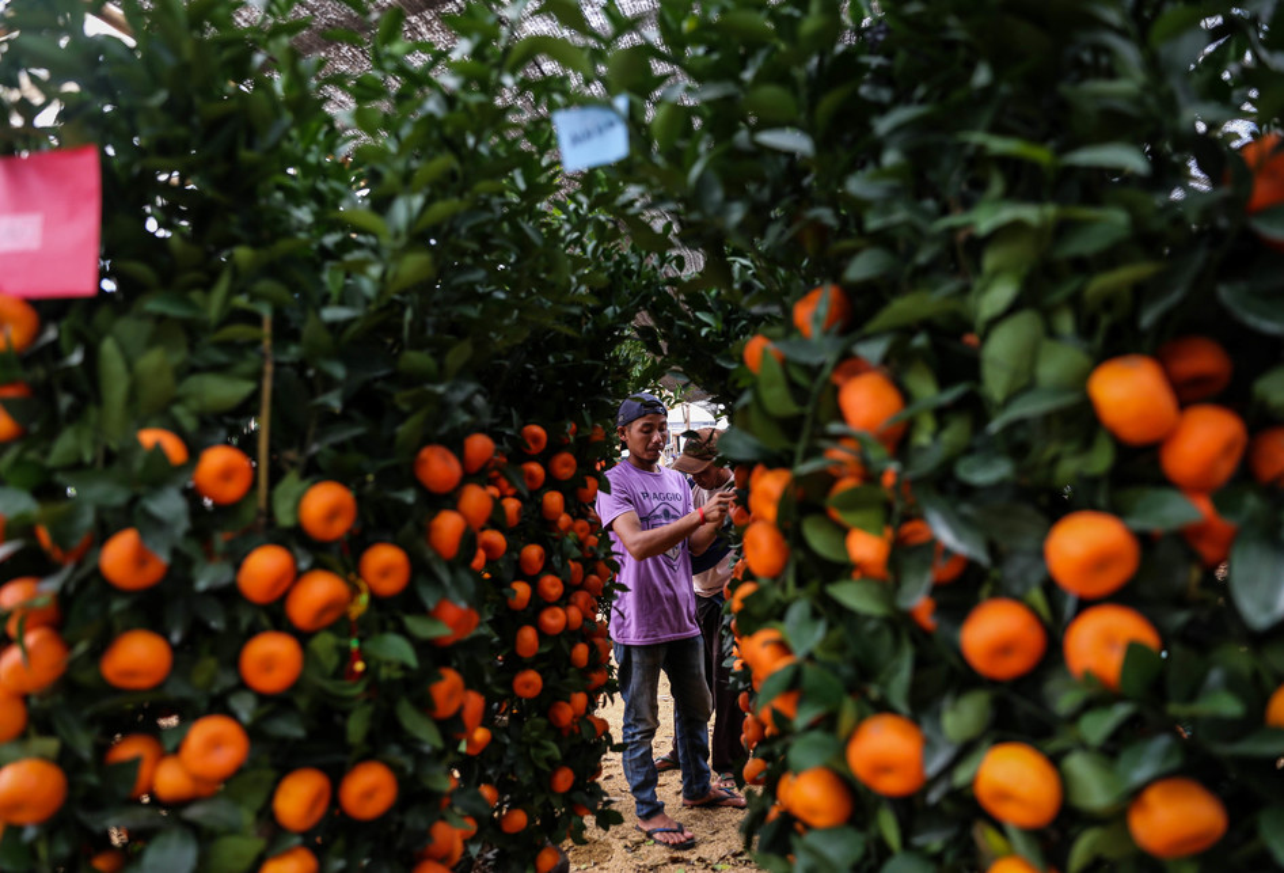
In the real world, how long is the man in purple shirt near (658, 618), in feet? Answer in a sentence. It comes to about 5.4 ft.
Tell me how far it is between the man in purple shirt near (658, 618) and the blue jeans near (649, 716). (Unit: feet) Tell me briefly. About 1.1 ft, straight-line.
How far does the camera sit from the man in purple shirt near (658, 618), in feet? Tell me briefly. 10.9 ft.
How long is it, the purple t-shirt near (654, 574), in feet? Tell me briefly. Somewhere around 2.1 ft.
